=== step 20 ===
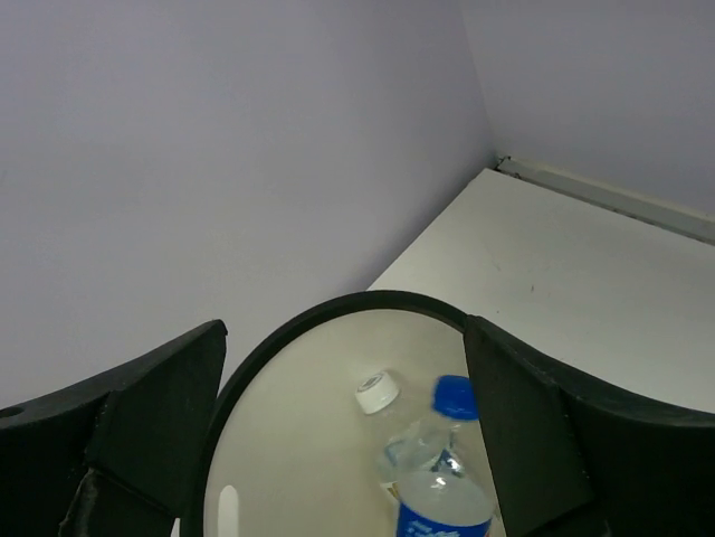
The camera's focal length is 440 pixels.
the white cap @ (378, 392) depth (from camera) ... 29.4 centimetres.
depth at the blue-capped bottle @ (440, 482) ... 25.4 centimetres.
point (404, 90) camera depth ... 52.5 centimetres.
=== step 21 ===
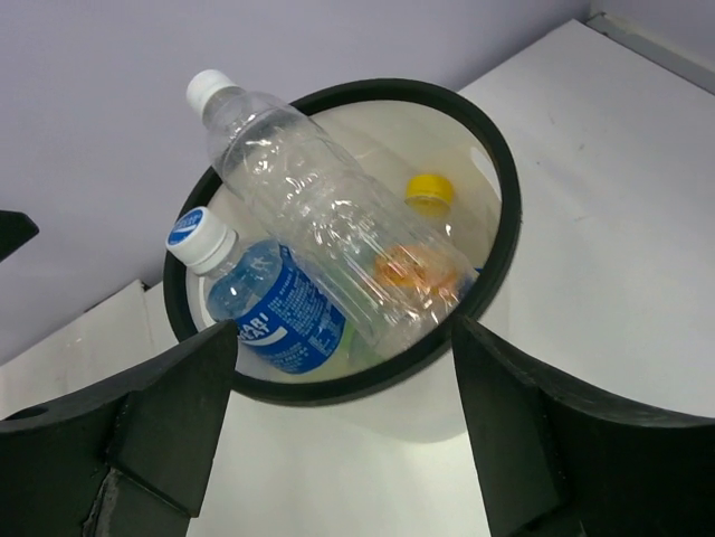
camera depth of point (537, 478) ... 7.9 centimetres.
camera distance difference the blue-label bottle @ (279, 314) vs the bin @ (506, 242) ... 5.3 centimetres.
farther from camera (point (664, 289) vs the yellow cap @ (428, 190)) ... Point (664, 289).
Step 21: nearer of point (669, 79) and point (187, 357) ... Point (187, 357).
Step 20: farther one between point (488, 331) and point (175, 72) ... Point (175, 72).
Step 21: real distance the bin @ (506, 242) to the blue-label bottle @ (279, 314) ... 12.3 centimetres.
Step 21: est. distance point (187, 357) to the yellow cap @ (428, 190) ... 22.0 centimetres.
